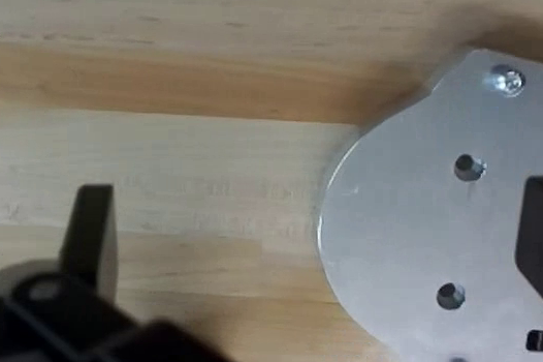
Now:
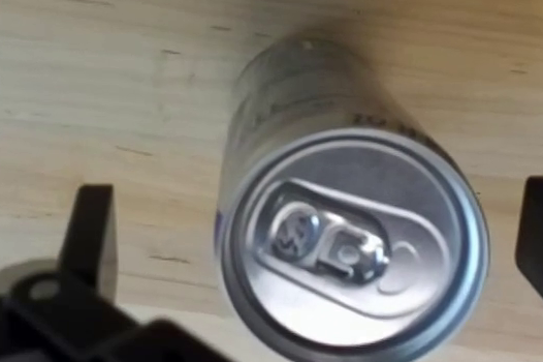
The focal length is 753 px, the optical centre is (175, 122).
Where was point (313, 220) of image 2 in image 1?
out of view
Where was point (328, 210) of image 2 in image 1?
out of view
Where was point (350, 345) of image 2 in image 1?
out of view
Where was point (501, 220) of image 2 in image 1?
out of view
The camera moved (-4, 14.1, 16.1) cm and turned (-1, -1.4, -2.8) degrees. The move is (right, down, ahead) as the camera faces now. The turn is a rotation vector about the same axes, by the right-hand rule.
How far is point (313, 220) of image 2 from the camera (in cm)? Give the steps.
Match in image 1: out of view, so can't triangulate
Depth by eye ≈ 14.6 cm
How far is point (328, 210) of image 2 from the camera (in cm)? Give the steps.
Match in image 1: out of view, so can't triangulate
Depth by eye ≈ 14.6 cm
